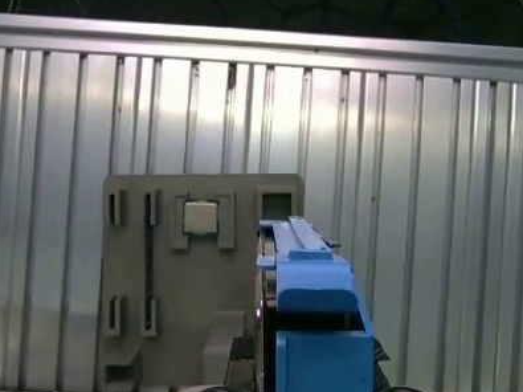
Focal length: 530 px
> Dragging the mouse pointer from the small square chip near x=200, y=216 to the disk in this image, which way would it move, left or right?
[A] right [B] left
A
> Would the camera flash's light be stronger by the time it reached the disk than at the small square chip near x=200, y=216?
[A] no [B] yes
B
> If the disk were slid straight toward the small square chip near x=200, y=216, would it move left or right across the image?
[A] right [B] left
B
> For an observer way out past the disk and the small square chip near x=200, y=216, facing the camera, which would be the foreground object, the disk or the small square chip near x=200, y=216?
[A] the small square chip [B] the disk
A
